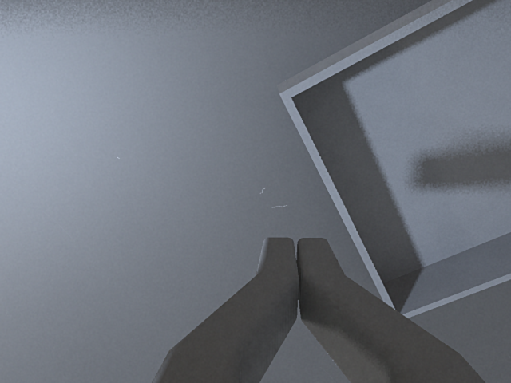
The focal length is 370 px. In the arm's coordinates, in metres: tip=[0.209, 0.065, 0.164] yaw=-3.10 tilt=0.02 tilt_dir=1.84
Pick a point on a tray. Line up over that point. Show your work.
Tray: pixel (418, 148)
Going straight down, the gripper lands at: (283, 178)
Error right in the image ≈ 0.064 m
Error up in the image ≈ 0.016 m
Image right, in the arm's axes = (cos(yaw), sin(yaw)) = (cos(-3.10), sin(-3.10)) = (-0.999, -0.042)
Image up, in the arm's axes = (-sin(yaw), cos(yaw)) = (0.042, -0.999)
Move = error right × image right + error up × image up = 0.064 × (-0.999, -0.042) + 0.016 × (0.042, -0.999) = (-0.063, -0.019) m
Target = tip + move = (0.209, 0.065) + (-0.063, -0.019) = (0.146, 0.046) m
Distance to move = √((-0.063)² + (-0.019)²) = 0.066 m
Lined up before moving (within 0.02 m)? 0.066 ≥ 0.02, so no
